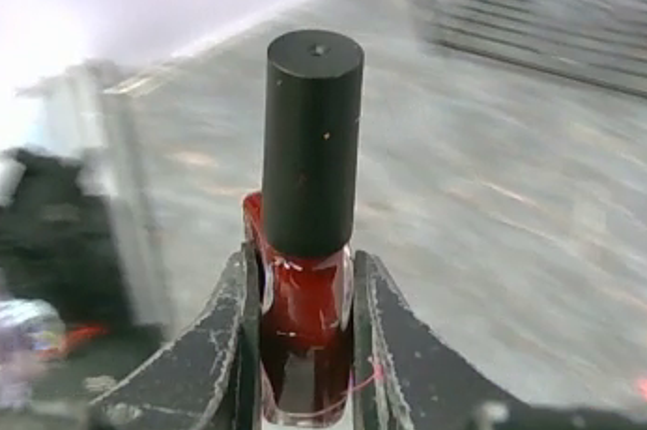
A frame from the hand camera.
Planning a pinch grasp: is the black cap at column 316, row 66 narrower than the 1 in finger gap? Yes.
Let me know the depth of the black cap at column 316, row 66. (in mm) 108 mm from the camera.
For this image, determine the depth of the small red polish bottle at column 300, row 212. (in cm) The camera is 11.9 cm from the small red polish bottle at column 300, row 212.
